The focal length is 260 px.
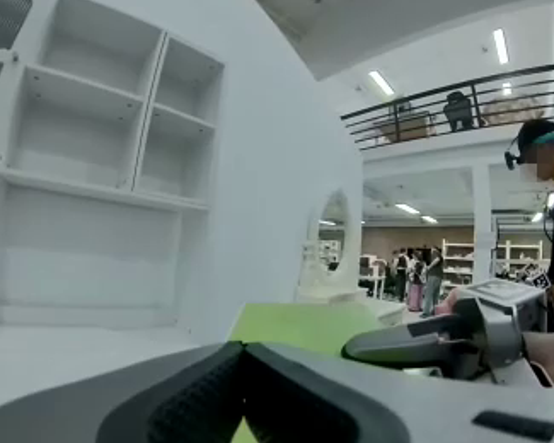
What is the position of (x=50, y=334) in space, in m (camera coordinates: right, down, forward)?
(-0.730, 0.377, 0.613)

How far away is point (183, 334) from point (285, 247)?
2.548 feet

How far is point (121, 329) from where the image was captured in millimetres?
835

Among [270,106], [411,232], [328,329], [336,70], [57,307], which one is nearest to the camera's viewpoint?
[328,329]

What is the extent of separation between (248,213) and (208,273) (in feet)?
1.576

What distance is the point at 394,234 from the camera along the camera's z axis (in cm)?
661.8

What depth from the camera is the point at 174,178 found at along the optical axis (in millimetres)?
1037

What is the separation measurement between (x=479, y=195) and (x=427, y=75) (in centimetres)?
322.9

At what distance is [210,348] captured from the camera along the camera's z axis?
0.099 meters

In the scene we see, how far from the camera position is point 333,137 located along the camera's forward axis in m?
1.944

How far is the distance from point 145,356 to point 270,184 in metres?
1.041

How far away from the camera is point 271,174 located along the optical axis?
1.438 meters

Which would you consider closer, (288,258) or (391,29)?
(288,258)

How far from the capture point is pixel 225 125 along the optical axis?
121.0 centimetres

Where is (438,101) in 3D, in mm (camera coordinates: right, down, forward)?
(2712, -1966, 3763)

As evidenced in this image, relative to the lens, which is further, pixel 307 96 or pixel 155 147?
pixel 307 96

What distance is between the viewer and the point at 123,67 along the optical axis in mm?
852

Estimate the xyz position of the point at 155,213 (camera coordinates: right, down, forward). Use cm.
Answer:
(-49.6, -3.2, 98.6)

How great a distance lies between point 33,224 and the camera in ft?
2.147

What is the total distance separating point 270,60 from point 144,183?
1127mm

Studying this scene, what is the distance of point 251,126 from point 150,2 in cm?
80.9

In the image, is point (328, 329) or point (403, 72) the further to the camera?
point (403, 72)

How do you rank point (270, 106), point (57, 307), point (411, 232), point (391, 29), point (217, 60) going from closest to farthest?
point (57, 307)
point (217, 60)
point (270, 106)
point (391, 29)
point (411, 232)
